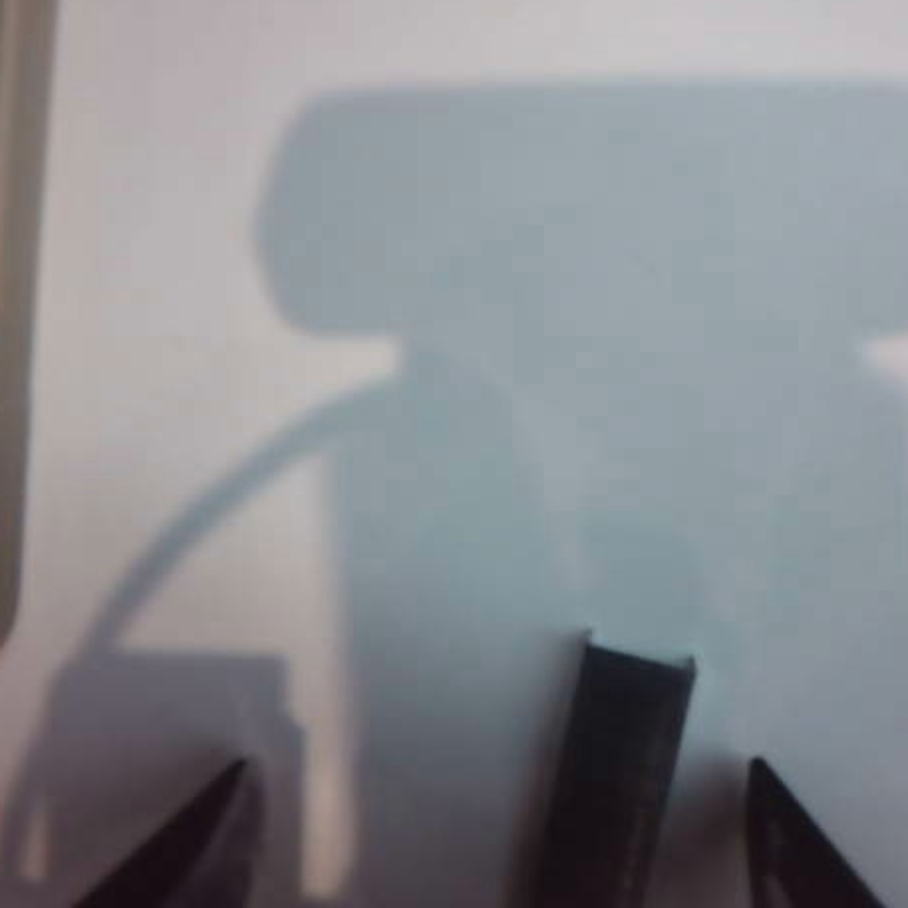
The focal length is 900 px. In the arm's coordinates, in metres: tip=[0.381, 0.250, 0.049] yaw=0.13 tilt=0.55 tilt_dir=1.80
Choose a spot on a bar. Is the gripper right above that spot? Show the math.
Bar: pixel (612, 773)
Spot straight below the gripper: (519, 740)
Offset right in the image ~ 0.011 m
Offset up in the image ~ -0.001 m
Image right, in the arm's axes = (cos(yaw), sin(yaw)) = (cos(0.13), sin(0.13)) = (0.992, 0.130)
Image up, in the arm's axes = (-sin(yaw), cos(yaw)) = (-0.130, 0.992)
Move = offset right * image right + offset up * image up = 0.011 * (0.992, 0.130) + (-0.001) * (-0.130, 0.992) = (0.011, 0.000) m
Goal = tip + move = (0.381, 0.250) + (0.011, 0.000) = (0.392, 0.250) m
Distance to move = sqrt(0.011**2 + 0.000**2) = 0.011 m
Lined up (within 0.02 m)? 0.011 < 0.02, so yes
